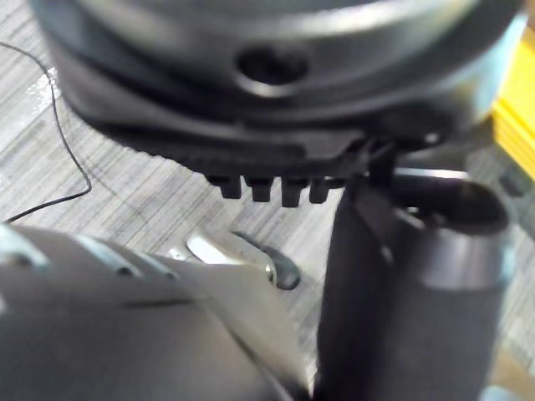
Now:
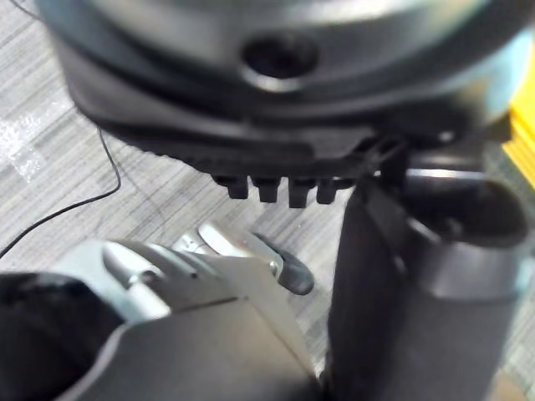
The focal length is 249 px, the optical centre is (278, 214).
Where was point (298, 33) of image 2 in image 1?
moved
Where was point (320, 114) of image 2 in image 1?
moved
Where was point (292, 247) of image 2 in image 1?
[274, 243]
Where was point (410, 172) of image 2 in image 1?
moved
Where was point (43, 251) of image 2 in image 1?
hidden
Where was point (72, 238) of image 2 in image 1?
hidden
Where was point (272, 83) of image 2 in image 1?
moved
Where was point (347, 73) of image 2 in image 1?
moved
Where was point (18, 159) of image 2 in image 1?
out of view
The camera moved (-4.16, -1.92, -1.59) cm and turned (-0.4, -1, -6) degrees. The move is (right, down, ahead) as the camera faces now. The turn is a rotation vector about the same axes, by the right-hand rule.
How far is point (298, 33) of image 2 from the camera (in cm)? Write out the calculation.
Match in image 1: it moved, so can't triangulate
Estimated depth ≈ 4.1 cm
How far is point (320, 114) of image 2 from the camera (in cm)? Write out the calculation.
Match in image 1: it moved, so can't triangulate
Estimated depth ≈ 4.7 cm
